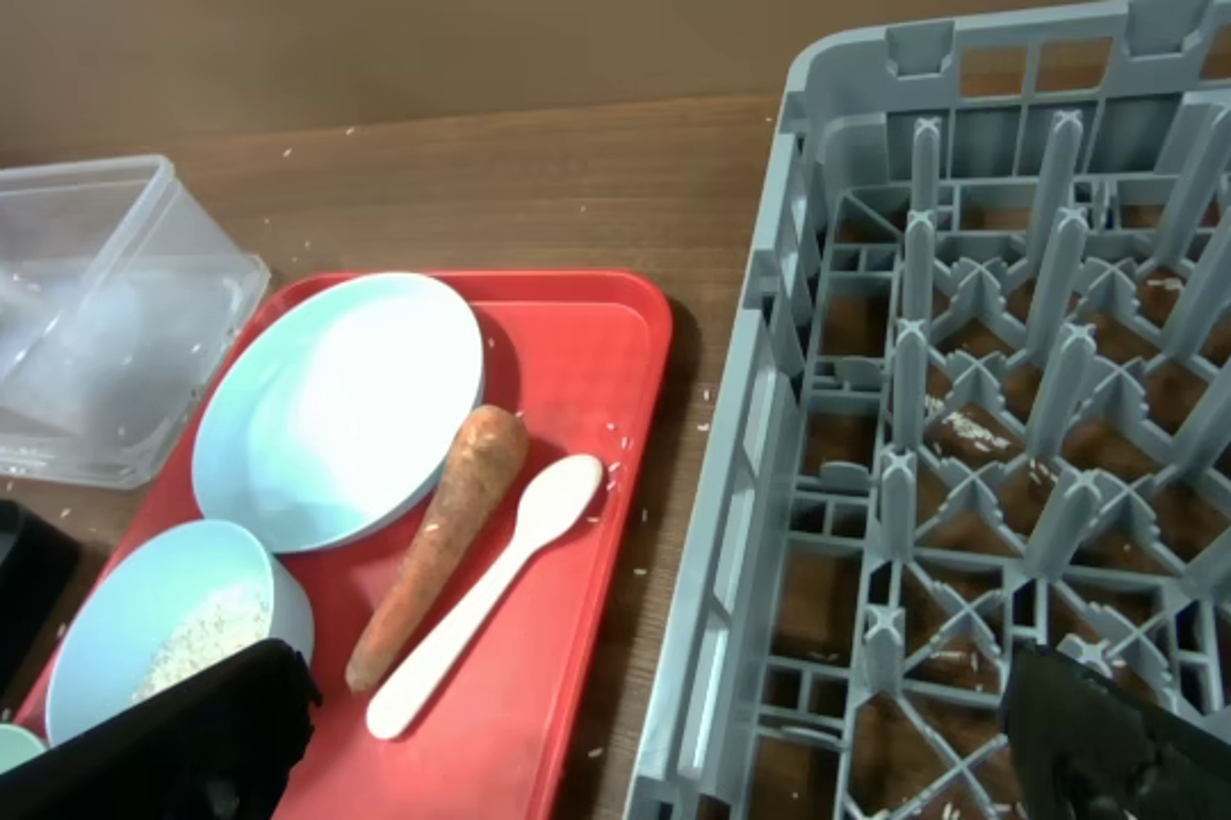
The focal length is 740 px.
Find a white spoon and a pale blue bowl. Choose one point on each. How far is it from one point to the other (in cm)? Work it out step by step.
White spoon: at (491, 591), depth: about 34.5 cm
Pale blue bowl: at (103, 597), depth: about 36.1 cm
Offset in the image plane: about 19.6 cm
Depth offset = 36.1 - 34.5 = 1.6 cm
Distance = sqrt(offset in the image plane^2 + depth offset^2) = sqrt(19.6^2 + 1.6^2) = 19.7 cm
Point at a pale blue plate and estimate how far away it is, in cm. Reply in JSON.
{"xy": [338, 411], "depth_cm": 44.0}
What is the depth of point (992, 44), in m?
0.323
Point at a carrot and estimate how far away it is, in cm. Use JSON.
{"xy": [436, 547], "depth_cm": 34.7}
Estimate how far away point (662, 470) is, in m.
0.363
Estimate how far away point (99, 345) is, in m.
0.423
